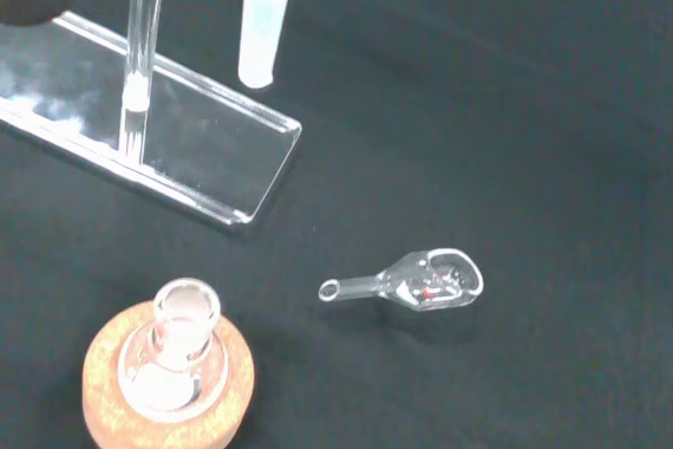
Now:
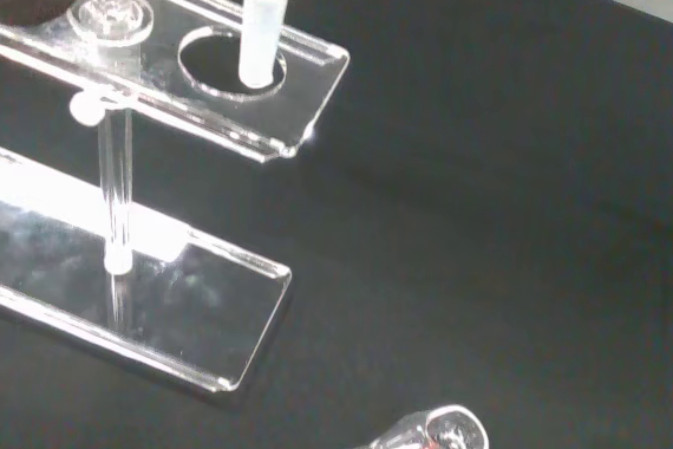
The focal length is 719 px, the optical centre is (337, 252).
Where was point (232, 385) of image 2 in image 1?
[246, 218]
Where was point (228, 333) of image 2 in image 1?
[242, 174]
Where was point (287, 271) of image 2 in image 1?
[297, 125]
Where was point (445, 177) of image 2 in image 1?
[447, 58]
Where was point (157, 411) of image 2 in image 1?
[176, 234]
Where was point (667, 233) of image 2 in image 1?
[650, 126]
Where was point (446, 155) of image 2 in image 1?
[448, 38]
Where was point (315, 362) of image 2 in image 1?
[324, 206]
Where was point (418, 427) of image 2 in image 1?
[421, 261]
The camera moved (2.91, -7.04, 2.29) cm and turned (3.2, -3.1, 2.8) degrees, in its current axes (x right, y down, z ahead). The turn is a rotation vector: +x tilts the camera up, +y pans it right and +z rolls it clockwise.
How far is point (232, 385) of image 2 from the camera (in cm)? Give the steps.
Same point in image 1: (246, 218)
Lens distortion: small
With the camera's turn undone = (246, 218) rotated by (-3.2, 3.1, -2.8) degrees = (285, 262)
Shift in y = 262 - 385 = -123 px
Pixels from centre = 262 - 252 = 10 px
Depth = (focal length * move down - pixels from centre * move ahead) / shift = (719 * (-7.04) - 10 * 2.29) / (-123) = (-5061.76 - 22.9) / (-123) = -5084.66 / (-123) = 41.3 cm
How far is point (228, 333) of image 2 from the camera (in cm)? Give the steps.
Same point in image 1: (242, 174)
Lens distortion: small
With the camera's turn undone = (242, 174) rotated by (-3.2, 3.1, -2.8) degrees = (279, 218)
Shift in y = 218 - 333 = -115 px
Pixels from centre = 218 - 252 = -34 px
Depth = (focal length * move down - pixels from centre * move ahead) / shift = (719 * (-7.04) - (-34) * 2.29) / (-115) = (-5061.76 - (-77.86)) / (-115) = -4983.9 / (-115) = 43.3 cm
